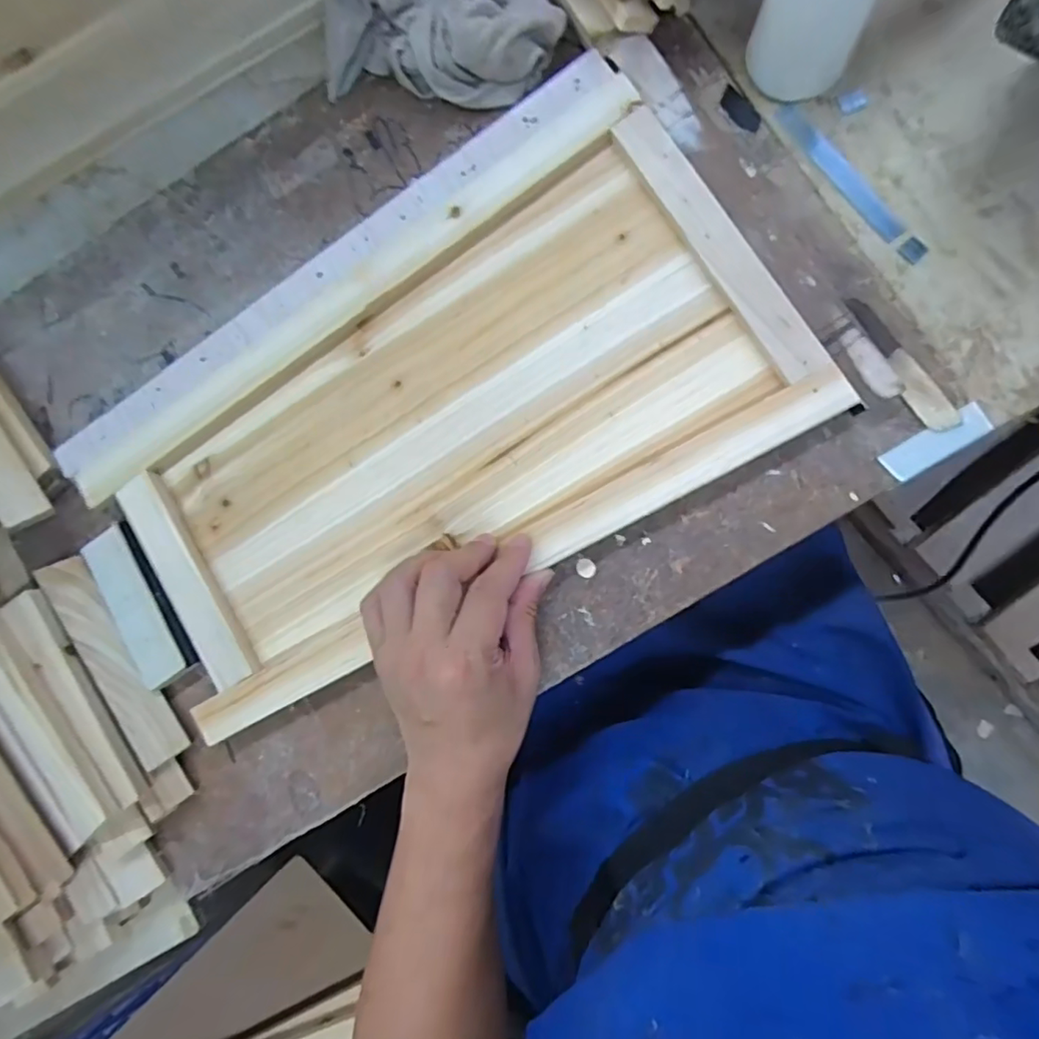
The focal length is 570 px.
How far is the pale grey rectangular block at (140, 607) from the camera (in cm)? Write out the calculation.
Edge pixels: (98, 536), (169, 684)
True size ≈ 11.0 cm
Size in the image = √((169 - 98)² + (684 - 536)²) = 164 px
Depth = focal length · true size / size in the image = 570 · 11.0 / 164 = 38.2 cm
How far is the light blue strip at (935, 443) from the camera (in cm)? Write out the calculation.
Edge pixels: (888, 473), (986, 414)
True size ≈ 6.8 cm
Size in the image = √((986 - 888)² + (473 - 414)²) = 114 px
Depth = focal length · true size / size in the image = 570 · 6.8 / 114 = 34.0 cm
